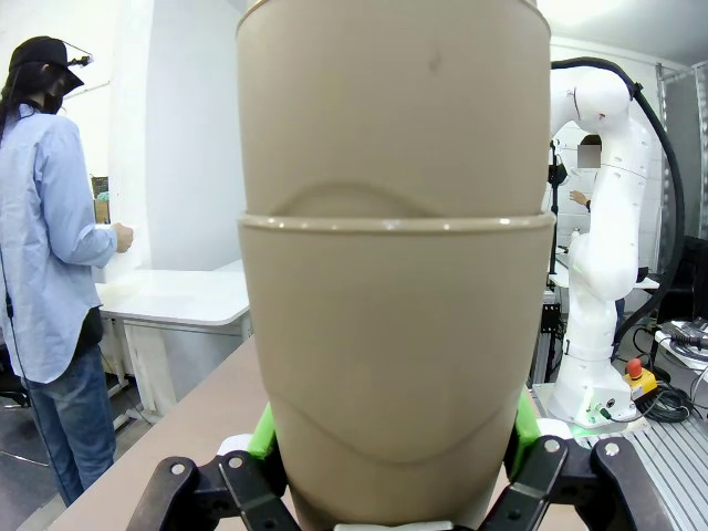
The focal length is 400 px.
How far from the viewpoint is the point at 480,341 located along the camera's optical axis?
0.244ft

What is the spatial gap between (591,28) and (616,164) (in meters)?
3.021

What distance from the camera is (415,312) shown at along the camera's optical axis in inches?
2.76

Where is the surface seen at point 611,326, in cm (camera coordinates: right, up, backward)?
(51.9, -10.9, -70.0)

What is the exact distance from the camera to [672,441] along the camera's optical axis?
1.953ft

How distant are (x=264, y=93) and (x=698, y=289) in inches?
117.79

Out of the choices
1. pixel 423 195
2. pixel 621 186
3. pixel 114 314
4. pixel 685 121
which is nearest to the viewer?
pixel 423 195

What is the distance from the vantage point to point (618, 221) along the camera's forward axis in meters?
0.632

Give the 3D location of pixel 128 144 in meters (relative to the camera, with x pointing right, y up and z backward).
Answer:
(-1.124, 0.637, -1.699)

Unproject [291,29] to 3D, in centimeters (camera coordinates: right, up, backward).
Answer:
(-1.2, 4.3, -6.2)

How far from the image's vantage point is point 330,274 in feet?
0.230

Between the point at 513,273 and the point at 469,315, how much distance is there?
1.2 cm

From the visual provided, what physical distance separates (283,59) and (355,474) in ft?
0.287

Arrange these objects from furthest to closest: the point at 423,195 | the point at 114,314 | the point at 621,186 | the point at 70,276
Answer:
1. the point at 114,314
2. the point at 70,276
3. the point at 621,186
4. the point at 423,195

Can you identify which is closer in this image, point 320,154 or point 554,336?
point 320,154

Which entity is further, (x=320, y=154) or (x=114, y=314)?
(x=114, y=314)

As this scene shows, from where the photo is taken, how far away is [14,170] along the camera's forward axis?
0.618m

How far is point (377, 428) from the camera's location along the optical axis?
0.258 ft

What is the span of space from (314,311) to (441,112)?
4.2cm

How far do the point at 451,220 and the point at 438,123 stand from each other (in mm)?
17

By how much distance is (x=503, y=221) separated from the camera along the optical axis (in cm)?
6.9

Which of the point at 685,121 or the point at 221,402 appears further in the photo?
the point at 685,121

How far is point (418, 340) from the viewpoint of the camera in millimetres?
72
